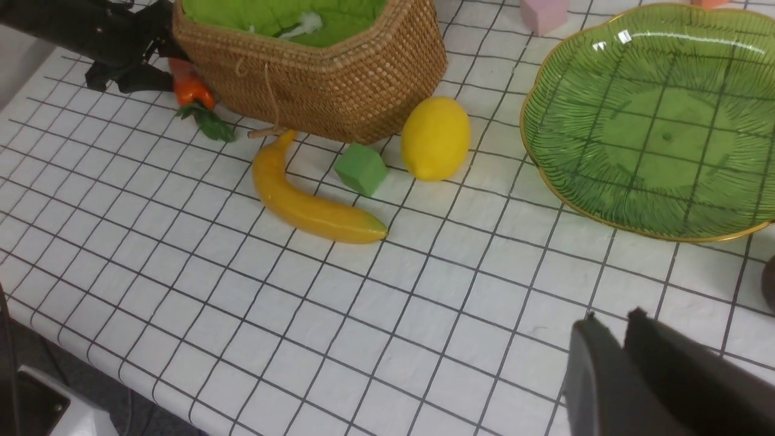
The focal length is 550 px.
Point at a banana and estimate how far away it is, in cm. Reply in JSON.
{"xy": [335, 221], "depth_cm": 52.5}
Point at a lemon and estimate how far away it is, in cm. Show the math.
Pixel: (437, 128)
Edge pixels: (435, 96), (435, 180)
Size in pixels = 180 - 96 = 84 px
Real size ≈ 7.9 cm
Depth = focal length * real size / size in pixels = 550 * 7.9 / 84 = 51.7 cm
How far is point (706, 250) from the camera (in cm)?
44.5
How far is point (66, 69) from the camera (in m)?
0.828
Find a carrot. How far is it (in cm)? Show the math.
Pixel: (192, 91)
Edge pixels: (174, 92), (201, 78)
Size in pixels = sqrt((201 - 174)^2 + (92 - 78)^2) = 30 px
Real size ≈ 3.4 cm
Depth = focal length * real size / size in pixels = 550 * 3.4 / 30 = 62.3 cm
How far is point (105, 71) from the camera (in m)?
0.618
